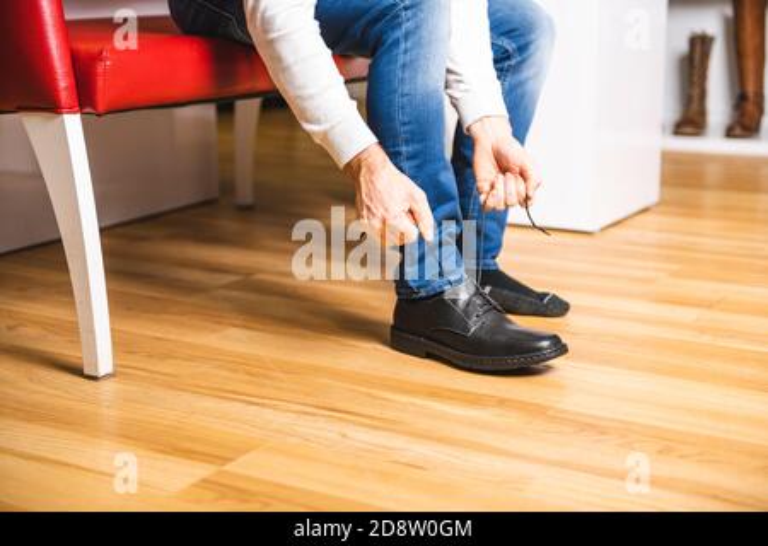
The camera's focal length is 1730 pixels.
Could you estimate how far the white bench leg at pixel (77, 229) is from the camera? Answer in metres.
2.544
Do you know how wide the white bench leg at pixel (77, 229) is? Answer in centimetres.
5.6
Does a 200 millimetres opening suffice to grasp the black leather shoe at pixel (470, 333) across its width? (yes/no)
Yes
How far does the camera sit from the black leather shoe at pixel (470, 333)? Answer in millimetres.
2615
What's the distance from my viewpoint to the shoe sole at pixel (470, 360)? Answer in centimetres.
261.7
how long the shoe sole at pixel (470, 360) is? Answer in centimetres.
26.9
